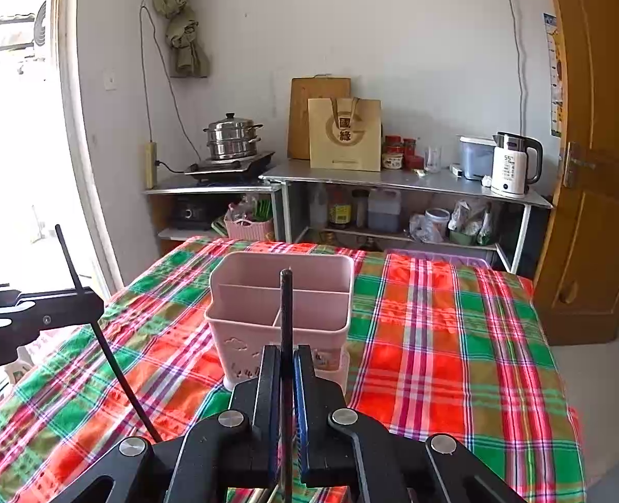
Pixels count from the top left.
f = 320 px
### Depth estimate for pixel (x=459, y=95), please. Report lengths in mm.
1300

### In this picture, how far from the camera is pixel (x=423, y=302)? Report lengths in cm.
49.9

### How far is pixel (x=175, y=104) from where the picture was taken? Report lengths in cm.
150.9

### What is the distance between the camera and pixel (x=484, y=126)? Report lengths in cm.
132.0

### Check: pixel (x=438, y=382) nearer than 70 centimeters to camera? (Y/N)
Y

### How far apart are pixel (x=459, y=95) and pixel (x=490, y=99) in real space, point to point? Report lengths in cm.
16.7

